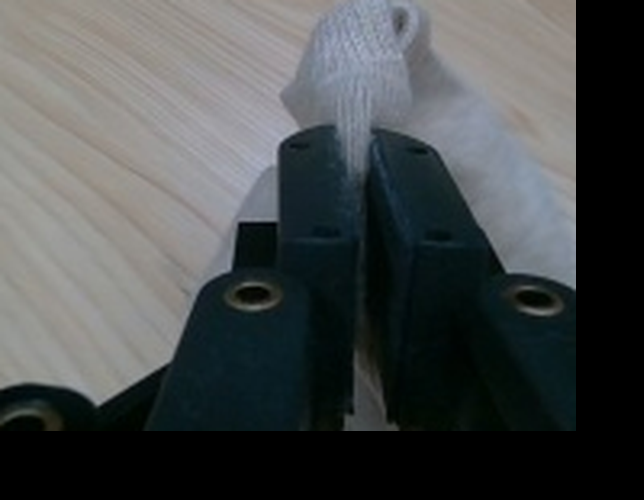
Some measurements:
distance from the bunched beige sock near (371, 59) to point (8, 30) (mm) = 189
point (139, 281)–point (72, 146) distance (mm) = 56
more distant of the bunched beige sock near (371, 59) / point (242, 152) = point (242, 152)
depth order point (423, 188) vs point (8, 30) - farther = point (8, 30)
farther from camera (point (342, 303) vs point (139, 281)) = point (139, 281)
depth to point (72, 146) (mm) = 230
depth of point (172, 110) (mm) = 236
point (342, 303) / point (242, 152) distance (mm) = 150
